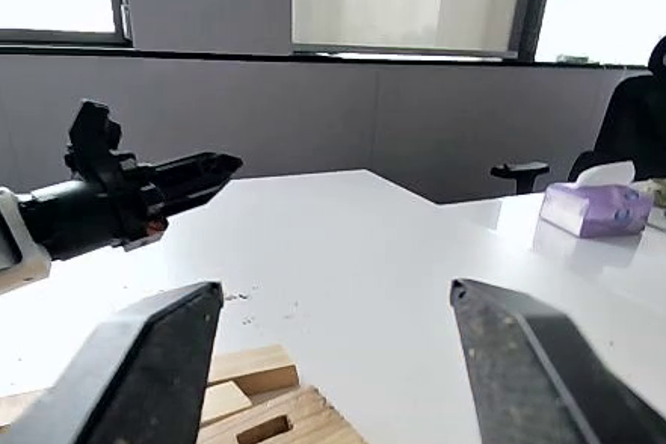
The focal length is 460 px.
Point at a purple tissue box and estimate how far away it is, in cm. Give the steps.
Location: (600, 210)
Edge pixels: (595, 236), (597, 187)
Size in pixels = √((597 - 595)² + (236 - 187)²) = 49 px
True size ≈ 7.4 cm
Distance from the camera = focal length × true size / size in pixels = 460 × 7.4 / 49 = 69.5 cm
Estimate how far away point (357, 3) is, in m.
1.563
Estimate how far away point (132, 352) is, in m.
0.070
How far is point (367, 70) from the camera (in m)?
1.526
